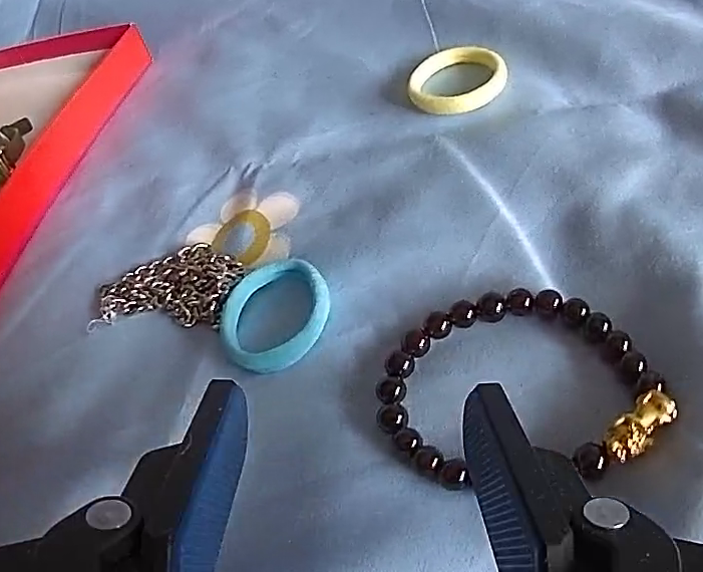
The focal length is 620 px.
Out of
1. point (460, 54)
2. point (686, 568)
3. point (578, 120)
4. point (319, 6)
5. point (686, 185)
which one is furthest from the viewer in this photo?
point (319, 6)

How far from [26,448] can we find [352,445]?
0.11 metres

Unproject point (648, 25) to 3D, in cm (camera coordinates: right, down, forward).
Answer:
(11.4, -9.7, 20.0)

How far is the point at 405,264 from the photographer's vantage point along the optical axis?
0.18m

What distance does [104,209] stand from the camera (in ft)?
0.83

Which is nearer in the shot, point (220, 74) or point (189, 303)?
point (189, 303)

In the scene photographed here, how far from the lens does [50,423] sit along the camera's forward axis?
181 millimetres

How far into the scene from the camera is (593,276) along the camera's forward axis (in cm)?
15.8

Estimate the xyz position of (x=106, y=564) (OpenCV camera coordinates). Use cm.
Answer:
(-3.2, 3.7, 7.1)

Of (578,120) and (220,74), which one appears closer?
(578,120)

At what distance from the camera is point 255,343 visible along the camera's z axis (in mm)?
179

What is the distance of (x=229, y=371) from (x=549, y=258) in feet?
0.32

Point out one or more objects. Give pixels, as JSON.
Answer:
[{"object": "bead bracelet", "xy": [537, 362]}, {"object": "chain", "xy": [169, 291]}]

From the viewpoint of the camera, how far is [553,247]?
6.65 inches

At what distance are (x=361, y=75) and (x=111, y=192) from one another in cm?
12.1

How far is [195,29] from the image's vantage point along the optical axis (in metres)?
0.32

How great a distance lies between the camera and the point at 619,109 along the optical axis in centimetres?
19.0
